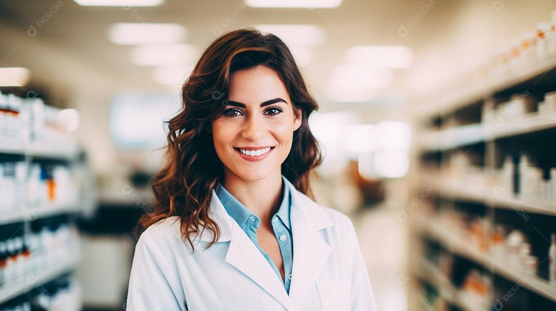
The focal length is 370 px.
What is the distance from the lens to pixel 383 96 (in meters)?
9.99

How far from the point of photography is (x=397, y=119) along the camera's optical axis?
36.9 feet

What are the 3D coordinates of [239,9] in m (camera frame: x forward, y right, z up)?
(4.10, -0.44, 1.64)

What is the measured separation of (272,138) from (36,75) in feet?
16.0

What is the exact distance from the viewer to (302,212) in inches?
52.8

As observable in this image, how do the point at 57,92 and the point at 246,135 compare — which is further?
the point at 57,92

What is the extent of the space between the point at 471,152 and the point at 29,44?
5.56m

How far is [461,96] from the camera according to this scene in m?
3.11

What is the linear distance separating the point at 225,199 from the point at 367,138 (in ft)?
35.1

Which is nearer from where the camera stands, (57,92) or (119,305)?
(119,305)

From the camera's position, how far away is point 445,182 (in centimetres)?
371

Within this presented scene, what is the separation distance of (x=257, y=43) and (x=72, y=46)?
17.2 ft

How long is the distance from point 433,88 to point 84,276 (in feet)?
15.5

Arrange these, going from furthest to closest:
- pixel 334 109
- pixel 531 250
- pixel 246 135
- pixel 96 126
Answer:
pixel 334 109 > pixel 96 126 > pixel 531 250 > pixel 246 135

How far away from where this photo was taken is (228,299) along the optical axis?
1.13m

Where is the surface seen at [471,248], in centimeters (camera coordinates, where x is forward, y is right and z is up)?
(287, 152, -73)

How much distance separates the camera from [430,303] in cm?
406

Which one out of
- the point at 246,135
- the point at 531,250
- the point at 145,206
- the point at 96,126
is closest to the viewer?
the point at 246,135

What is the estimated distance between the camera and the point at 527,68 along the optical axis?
197cm

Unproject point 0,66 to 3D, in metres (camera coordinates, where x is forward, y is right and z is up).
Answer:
(3.12, -2.37, 0.76)

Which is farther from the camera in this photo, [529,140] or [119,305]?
[119,305]

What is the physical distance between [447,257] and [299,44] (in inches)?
132

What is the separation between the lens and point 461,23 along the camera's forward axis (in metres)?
4.02
